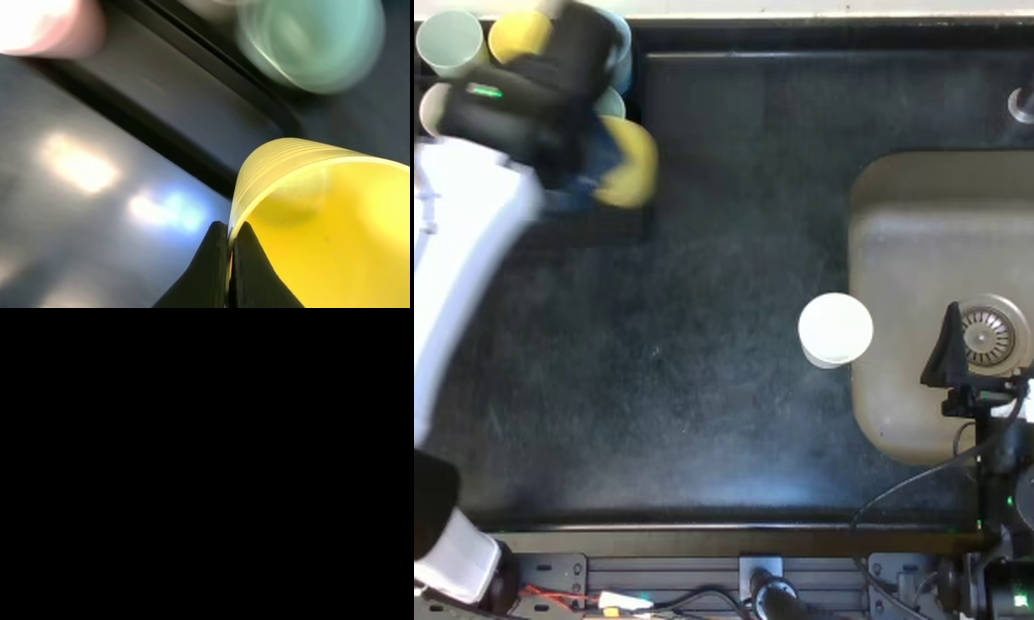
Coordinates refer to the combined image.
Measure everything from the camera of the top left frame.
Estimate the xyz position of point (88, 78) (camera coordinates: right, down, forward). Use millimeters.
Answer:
(-101, -65, 243)

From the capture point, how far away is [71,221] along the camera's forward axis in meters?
0.26

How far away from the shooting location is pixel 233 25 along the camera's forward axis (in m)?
0.24

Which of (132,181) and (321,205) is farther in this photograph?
(132,181)

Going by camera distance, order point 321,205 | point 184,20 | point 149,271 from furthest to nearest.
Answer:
point 149,271 → point 184,20 → point 321,205

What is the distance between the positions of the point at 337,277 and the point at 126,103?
206 millimetres

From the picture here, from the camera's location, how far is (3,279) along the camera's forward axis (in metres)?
0.26

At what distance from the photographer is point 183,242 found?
0.887 ft

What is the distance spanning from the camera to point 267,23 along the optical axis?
0.804ft

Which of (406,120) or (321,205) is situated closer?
(321,205)

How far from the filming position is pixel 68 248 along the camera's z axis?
10.36 inches

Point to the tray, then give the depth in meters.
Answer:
[179, 95], 0.249 meters

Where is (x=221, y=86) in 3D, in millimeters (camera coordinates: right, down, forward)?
(15, -60, 249)

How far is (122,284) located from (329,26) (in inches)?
12.32

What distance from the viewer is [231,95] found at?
0.25 metres

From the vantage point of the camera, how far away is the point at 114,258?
268 millimetres

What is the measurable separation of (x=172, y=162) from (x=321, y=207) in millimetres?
142

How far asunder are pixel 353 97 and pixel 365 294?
197mm
